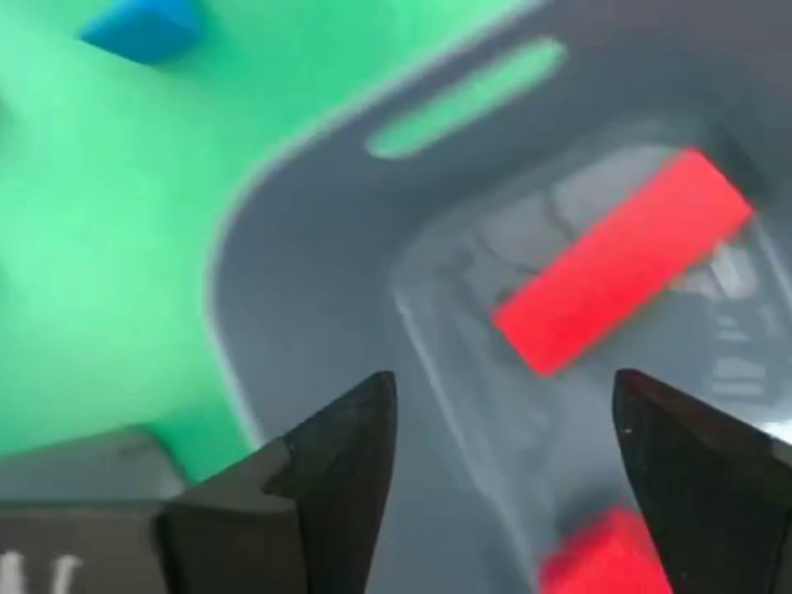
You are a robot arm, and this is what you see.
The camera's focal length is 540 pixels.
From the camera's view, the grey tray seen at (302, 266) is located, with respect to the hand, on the left.
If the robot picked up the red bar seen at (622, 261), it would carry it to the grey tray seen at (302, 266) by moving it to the left in the frame.
